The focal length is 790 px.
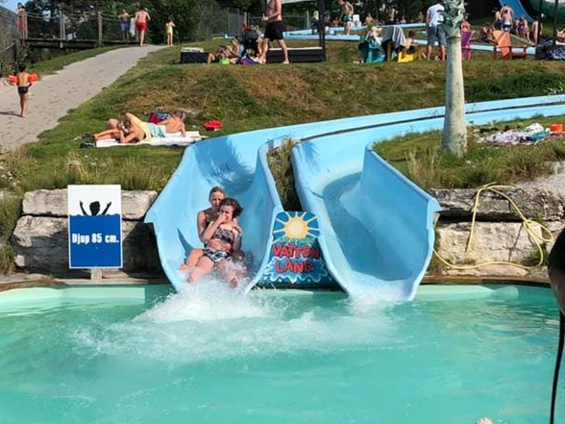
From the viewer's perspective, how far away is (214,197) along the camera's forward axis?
8.03 metres

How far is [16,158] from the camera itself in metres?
10.2

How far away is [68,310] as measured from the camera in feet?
23.3

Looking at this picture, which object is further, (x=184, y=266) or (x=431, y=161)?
(x=431, y=161)

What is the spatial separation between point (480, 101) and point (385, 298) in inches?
404

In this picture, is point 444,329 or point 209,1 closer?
point 444,329

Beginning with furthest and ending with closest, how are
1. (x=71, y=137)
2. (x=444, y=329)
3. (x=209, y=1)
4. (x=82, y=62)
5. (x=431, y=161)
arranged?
(x=209, y=1), (x=82, y=62), (x=71, y=137), (x=431, y=161), (x=444, y=329)

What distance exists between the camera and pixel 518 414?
481 cm

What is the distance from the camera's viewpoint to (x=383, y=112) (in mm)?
15848

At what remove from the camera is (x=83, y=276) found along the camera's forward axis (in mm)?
7944

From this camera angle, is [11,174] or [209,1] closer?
[11,174]

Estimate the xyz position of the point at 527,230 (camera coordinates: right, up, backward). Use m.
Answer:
(2.43, -0.18, -7.85)

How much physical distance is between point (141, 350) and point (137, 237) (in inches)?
95.1

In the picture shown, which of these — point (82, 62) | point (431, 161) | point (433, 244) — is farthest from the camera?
point (82, 62)

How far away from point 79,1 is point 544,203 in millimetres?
65873

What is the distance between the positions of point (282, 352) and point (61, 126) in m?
8.87

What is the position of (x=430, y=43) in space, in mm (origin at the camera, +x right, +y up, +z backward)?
(3769, 4268, -20167)

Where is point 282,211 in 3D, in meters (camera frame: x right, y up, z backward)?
(0.00, 0.01, -7.78)

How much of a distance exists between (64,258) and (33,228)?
431 mm

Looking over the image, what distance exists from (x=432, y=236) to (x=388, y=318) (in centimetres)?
114

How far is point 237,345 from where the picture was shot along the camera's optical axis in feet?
19.4

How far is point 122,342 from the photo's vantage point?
6024 millimetres

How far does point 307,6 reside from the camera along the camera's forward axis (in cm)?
5520
